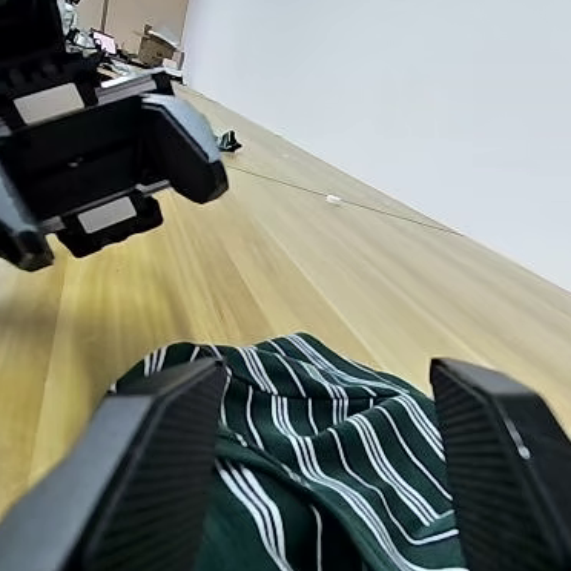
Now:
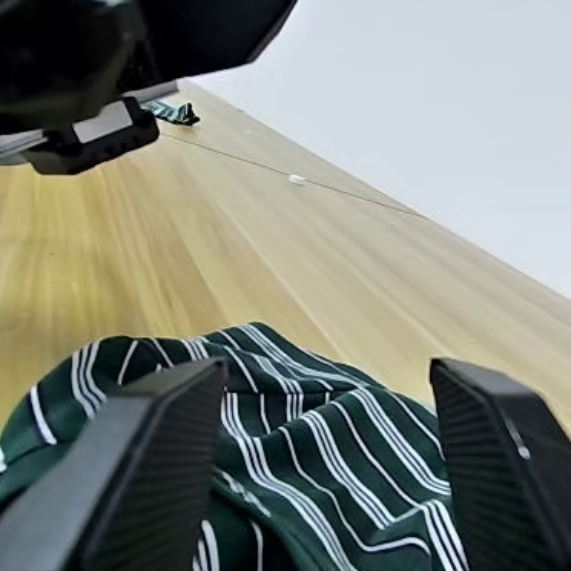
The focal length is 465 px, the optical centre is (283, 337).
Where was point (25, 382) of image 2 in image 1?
[101, 383]
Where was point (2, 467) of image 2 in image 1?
hidden
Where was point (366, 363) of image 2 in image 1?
[405, 371]
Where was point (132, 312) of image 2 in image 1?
[189, 322]
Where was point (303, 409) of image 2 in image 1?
[348, 412]
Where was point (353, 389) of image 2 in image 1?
[396, 395]
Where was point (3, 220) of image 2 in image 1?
hidden
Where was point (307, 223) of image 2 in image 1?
[347, 241]
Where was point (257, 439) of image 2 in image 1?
[307, 439]
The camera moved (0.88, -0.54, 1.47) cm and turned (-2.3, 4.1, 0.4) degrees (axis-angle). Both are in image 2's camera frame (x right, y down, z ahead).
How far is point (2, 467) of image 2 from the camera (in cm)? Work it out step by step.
Same point in image 1: hidden, so can't triangulate
Depth ≈ 15.9 cm
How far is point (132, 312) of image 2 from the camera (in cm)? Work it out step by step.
Same point in image 1: (189, 322)
Lens distortion: small
Without the rotation = (189, 322) rotated by (2.3, -4.1, -0.4) degrees = (153, 304)
Shift in x = 153 - 132 = 21 px
Pixels from centre = 153 - 283 = -130 px
Depth = (focal length · move right - pixels from centre · move ahead) / shift = (465 · 0.88 - (-130) · 1.47) / 21 = (409.2 - (-191.1)) / 21 = 600.3 / 21 = 28.6 cm
